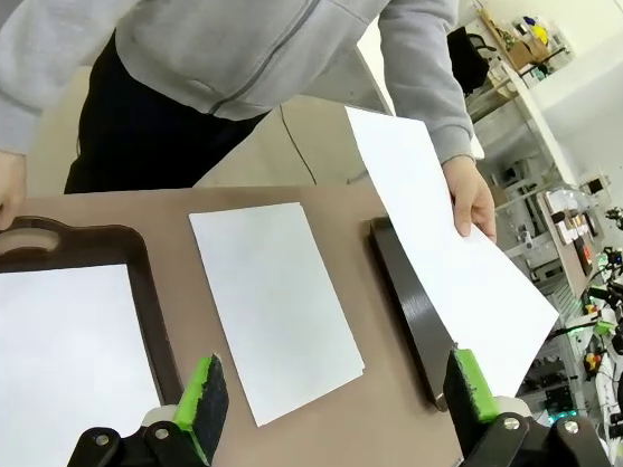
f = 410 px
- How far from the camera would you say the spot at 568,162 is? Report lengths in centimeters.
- The depth is 398.1 centimeters.
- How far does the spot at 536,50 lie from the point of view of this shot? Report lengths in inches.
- It's about 134.3 inches away.
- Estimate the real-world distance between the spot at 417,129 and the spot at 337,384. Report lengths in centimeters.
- It comes to 38.4 centimeters.
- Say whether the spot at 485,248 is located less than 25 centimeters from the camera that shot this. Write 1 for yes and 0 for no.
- 0
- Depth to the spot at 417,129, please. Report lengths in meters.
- It's roughly 0.450 meters from the lens.
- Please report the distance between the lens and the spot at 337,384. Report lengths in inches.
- Around 22.8 inches.
